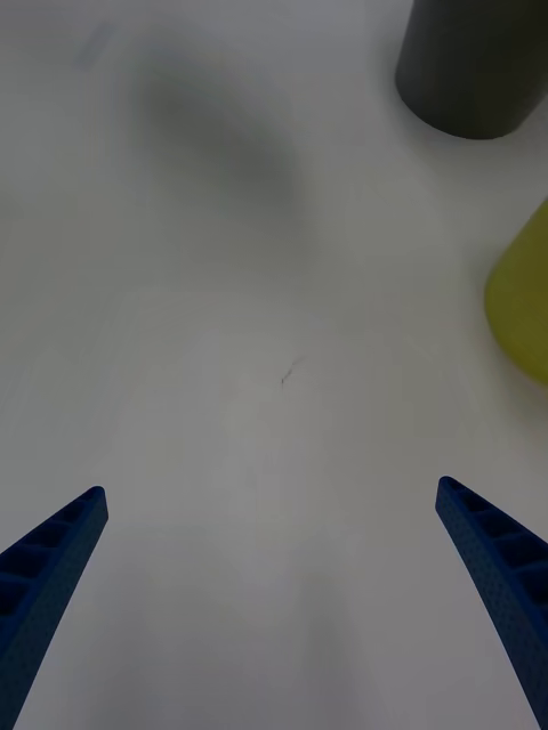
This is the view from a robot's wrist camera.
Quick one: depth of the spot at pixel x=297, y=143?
Somewhere near 455 millimetres.
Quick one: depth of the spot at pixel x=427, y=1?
Somewhere near 409 millimetres.
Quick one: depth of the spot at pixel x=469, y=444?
Somewhere near 355 millimetres.
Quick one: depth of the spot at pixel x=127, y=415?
Somewhere near 328 millimetres.
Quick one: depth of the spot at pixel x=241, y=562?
Somewhere near 301 millimetres.
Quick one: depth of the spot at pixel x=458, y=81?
Somewhere near 439 millimetres.
